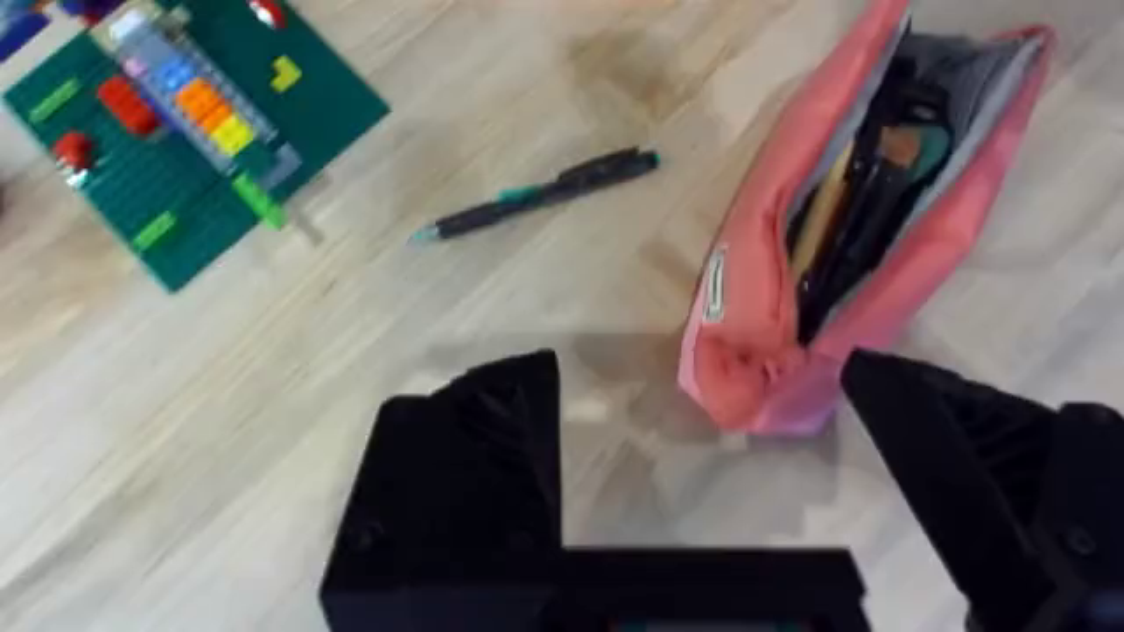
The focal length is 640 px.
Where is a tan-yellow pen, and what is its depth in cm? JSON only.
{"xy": [826, 209], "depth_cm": 31.8}
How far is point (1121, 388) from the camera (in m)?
0.342
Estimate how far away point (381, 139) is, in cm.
36.6
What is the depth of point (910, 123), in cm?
33.0
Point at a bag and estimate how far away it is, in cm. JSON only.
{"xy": [756, 380], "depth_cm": 26.4}
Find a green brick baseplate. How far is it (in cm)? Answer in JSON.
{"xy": [172, 197], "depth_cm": 35.7}
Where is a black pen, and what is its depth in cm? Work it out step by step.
Position in the image: (547, 190)
Edges: (417, 233), (657, 154)
Span in the image = √((657 − 417)² + (233 − 154)²) = 253 px
True span ≈ 14.0 cm
Distance from the camera = focal length × true span ÷ span in the image = 640 × 14.0 ÷ 253 = 35.4 cm
